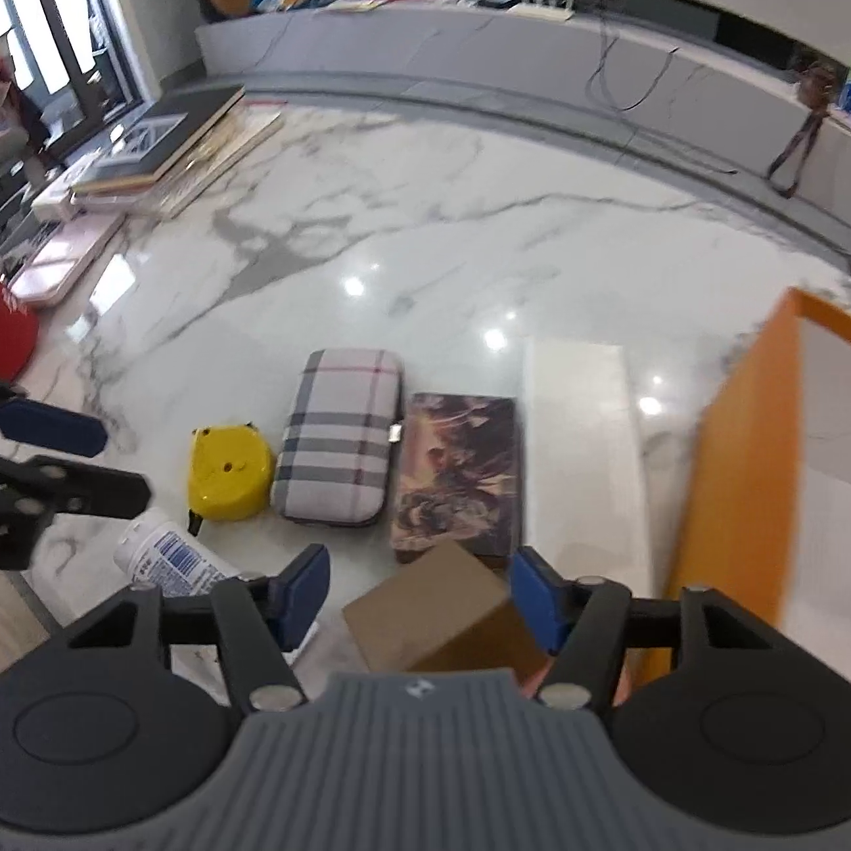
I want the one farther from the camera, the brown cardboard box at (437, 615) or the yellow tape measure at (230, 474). The yellow tape measure.
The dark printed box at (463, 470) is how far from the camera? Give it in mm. 236 millimeters.
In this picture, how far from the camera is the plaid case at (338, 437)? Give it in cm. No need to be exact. 25 centimeters.
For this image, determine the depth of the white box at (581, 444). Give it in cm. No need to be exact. 23 centimeters.
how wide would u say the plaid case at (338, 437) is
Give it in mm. 59 millimeters.
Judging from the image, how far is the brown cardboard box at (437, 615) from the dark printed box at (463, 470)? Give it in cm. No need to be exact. 8 centimeters.
